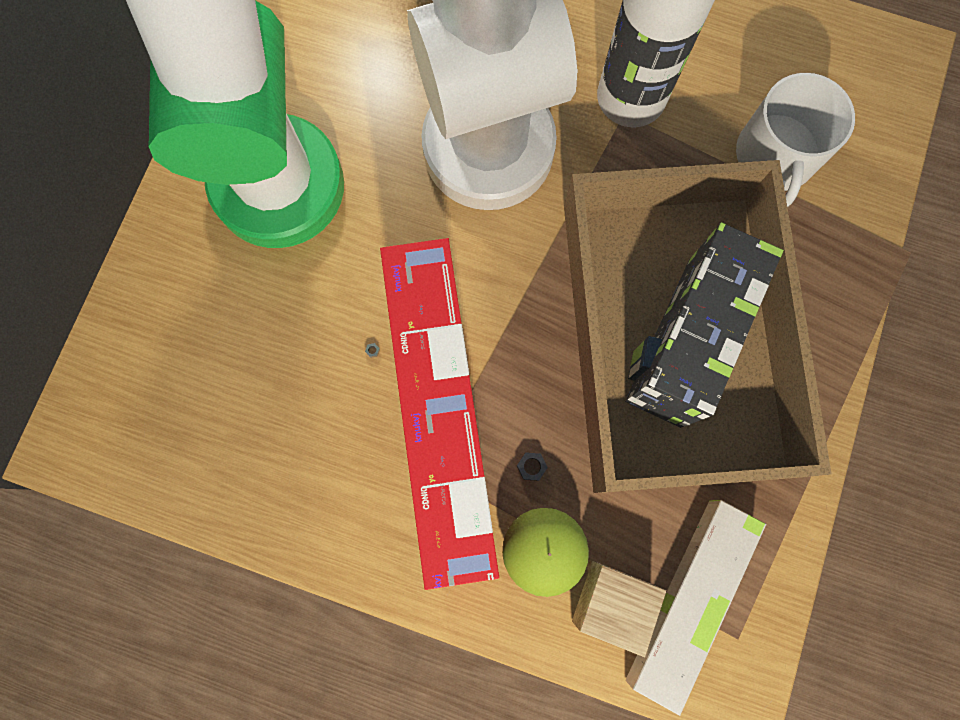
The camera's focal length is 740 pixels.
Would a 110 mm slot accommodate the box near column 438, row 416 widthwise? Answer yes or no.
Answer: Yes.
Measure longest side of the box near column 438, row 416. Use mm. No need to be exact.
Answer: 256 mm.
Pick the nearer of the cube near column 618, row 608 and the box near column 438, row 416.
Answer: The box.
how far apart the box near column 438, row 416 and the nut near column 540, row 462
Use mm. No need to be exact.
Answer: 198 mm.
